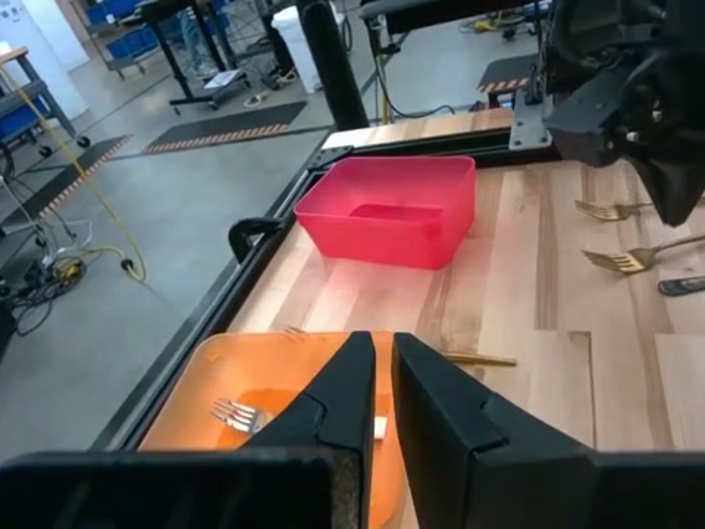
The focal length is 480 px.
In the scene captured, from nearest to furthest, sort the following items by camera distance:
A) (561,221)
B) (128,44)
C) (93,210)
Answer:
(561,221)
(93,210)
(128,44)

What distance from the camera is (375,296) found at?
19.70 inches

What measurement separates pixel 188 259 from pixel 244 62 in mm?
3216

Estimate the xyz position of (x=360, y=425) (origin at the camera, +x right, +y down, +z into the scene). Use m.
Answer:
(0.001, 0.022, 0.064)

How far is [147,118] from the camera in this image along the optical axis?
489.6 cm

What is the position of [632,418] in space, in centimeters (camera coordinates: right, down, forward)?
(19.1, 10.5, 32.7)

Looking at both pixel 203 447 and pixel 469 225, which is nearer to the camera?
pixel 203 447

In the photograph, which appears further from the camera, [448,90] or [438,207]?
[448,90]

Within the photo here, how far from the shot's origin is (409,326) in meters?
0.453

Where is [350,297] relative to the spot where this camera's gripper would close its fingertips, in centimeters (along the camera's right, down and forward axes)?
(-1.0, 1.5, 40.1)

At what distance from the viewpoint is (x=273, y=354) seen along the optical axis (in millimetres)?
414

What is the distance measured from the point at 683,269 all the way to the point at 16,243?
11.929 ft

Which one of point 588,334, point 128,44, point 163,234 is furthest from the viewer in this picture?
point 128,44

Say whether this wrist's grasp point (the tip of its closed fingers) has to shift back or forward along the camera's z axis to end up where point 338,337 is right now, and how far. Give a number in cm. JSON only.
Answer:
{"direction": "forward", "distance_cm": 27.1}

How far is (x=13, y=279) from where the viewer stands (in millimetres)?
2791

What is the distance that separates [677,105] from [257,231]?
0.469m

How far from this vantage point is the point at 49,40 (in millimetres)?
4988

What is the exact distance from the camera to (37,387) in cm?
198.7

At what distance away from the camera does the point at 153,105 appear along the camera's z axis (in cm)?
519.2

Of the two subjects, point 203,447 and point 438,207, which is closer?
point 203,447

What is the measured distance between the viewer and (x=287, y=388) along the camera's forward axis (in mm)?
434

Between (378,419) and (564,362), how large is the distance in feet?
0.502

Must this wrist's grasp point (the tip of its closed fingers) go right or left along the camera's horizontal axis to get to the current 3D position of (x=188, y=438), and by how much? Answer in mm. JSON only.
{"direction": "left", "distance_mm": 142}

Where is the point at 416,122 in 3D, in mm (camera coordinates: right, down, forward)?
(105, -236, 798)

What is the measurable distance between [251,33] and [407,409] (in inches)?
217.30

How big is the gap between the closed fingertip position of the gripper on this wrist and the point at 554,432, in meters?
0.051

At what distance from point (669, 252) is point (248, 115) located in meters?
3.911
